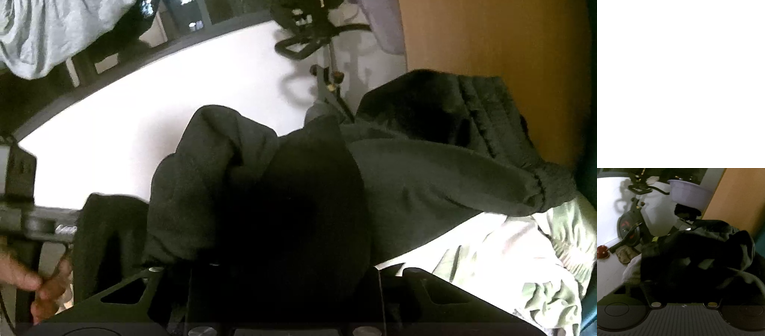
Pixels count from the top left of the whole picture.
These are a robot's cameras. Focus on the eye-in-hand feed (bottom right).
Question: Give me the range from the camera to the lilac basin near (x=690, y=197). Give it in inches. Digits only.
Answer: 23.6

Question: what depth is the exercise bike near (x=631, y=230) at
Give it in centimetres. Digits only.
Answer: 100.4

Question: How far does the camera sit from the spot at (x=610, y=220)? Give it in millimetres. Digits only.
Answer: 1008

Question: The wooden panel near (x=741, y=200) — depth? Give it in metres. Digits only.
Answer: 0.311

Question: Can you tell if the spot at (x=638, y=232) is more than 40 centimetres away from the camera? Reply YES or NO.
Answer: YES.

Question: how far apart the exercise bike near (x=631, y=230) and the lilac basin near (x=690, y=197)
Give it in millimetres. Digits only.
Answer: 766

